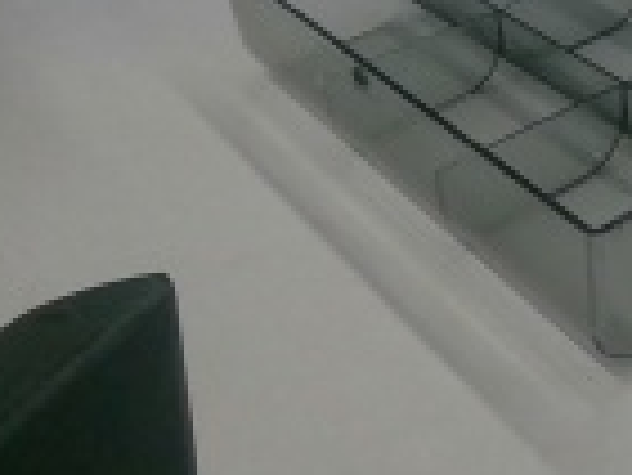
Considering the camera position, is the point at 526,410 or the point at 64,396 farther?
the point at 526,410

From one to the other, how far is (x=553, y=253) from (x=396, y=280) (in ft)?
0.191

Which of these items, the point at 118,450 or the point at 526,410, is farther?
the point at 526,410

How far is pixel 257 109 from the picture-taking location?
0.327 metres

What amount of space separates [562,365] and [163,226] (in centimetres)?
12.4

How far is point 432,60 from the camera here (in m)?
0.322

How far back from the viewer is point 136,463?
0.084 meters

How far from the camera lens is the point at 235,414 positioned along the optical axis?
0.227m

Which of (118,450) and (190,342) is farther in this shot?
(190,342)

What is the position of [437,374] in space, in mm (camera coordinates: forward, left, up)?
(223, -28, -31)

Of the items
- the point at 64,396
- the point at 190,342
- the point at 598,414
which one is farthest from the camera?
the point at 190,342

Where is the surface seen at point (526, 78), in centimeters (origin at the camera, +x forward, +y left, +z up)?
(29.7, -6.5, 5.0)

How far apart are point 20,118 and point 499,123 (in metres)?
0.158

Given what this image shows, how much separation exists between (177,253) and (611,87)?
0.407 feet

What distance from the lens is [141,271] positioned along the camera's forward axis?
0.899ft

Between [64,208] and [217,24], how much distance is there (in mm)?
109

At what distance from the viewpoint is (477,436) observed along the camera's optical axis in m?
0.206

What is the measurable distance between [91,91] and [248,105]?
0.057 m

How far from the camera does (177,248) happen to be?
27.8 cm

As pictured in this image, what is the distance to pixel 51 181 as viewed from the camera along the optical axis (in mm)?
315

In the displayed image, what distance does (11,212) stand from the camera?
0.306 meters

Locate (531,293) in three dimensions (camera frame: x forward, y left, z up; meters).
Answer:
(0.228, -0.051, -0.013)

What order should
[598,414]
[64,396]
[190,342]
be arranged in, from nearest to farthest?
[64,396] → [598,414] → [190,342]
